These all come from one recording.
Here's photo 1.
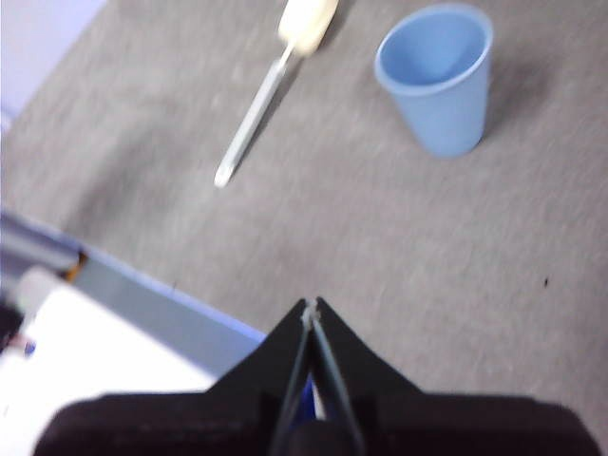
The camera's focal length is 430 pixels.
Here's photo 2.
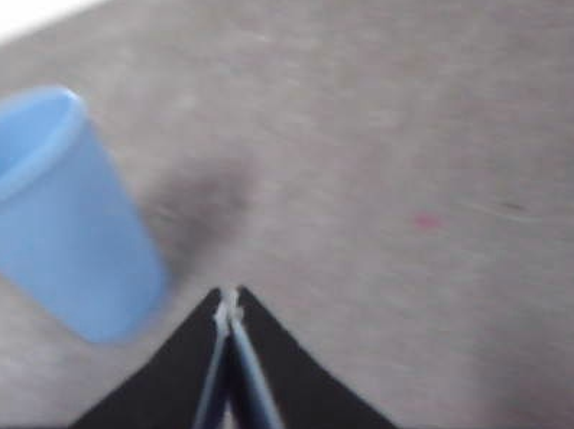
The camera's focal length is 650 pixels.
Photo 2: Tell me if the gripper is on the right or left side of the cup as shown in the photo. right
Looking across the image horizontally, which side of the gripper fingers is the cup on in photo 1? right
